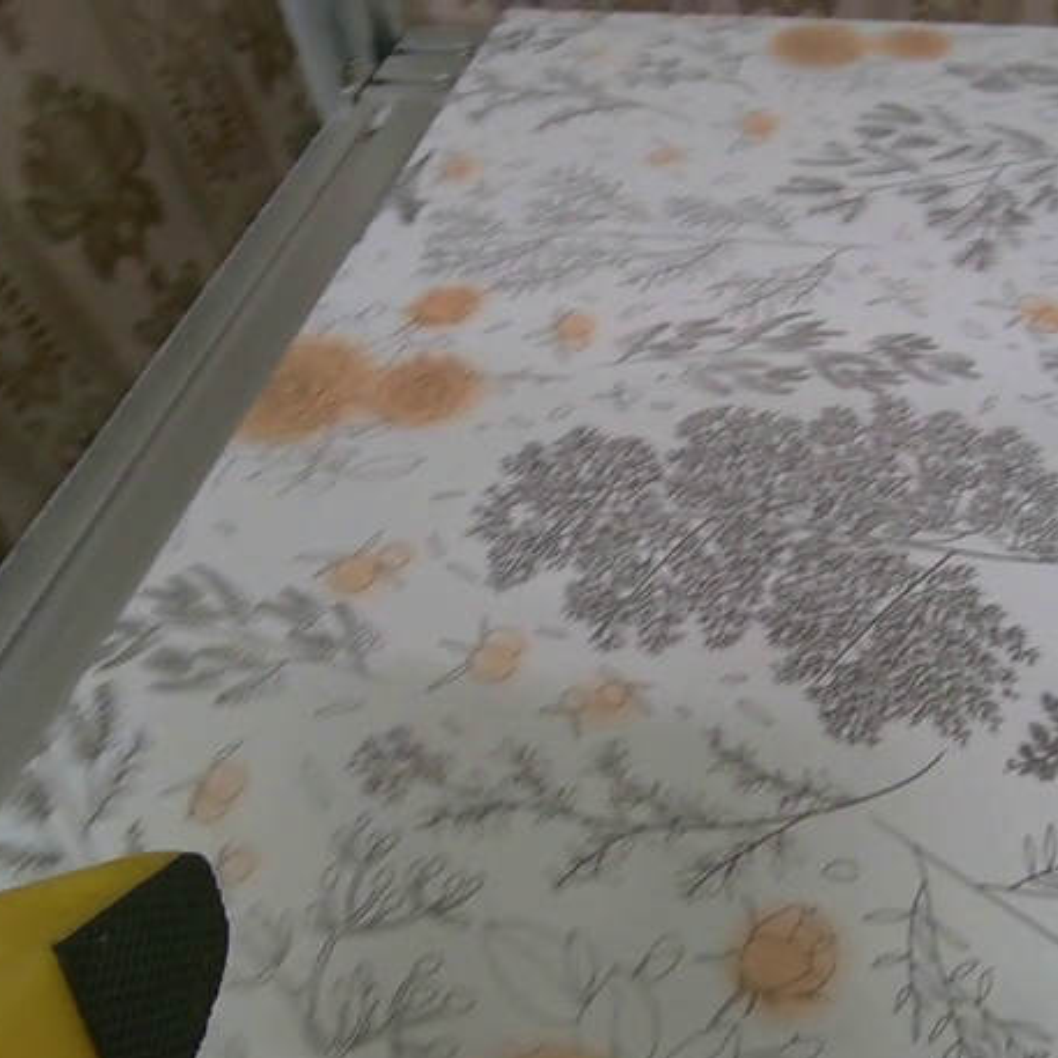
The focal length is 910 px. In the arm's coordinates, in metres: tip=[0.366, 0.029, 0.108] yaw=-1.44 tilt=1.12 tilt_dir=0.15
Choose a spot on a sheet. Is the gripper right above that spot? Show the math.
Sheet: pixel (795, 508)
Where the gripper would land: (681, 1049)
Gap right in the image ~ 0.035 m
Gap up in the image ~ 0.127 m
Image right, in the arm's axes = (cos(yaw), sin(yaw)) = (cos(-1.44), sin(-1.44)) = (0.130, -0.991)
Image up, in the arm's axes = (-sin(yaw), cos(yaw)) = (0.991, 0.130)
Move = gap right * image right + gap up * image up = 0.035 * (0.130, -0.991) + 0.127 * (0.991, 0.130) = (0.130, -0.018) m
Target = tip + move = (0.366, 0.029) + (0.130, -0.018) = (0.496, 0.011) m
Length of the move = sqrt(0.130**2 + (-0.018)**2) = 0.131 m
Lined up (within 0.02 m)? 0.131 >= 0.02, so no
